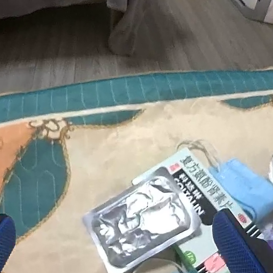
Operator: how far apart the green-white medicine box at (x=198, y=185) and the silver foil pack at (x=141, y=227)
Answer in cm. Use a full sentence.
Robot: The direct distance between the green-white medicine box at (x=198, y=185) and the silver foil pack at (x=141, y=227) works out to 7.0 cm.
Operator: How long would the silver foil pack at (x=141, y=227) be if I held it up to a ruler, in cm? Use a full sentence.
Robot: Measured end to end, the silver foil pack at (x=141, y=227) is approximately 9.7 cm.
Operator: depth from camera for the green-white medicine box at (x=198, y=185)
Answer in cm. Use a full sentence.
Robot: The green-white medicine box at (x=198, y=185) is at a depth of 23.9 cm.
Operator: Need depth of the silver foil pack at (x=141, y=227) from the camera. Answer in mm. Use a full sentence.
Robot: From where the picture was taken, the silver foil pack at (x=141, y=227) is about 215 mm away.
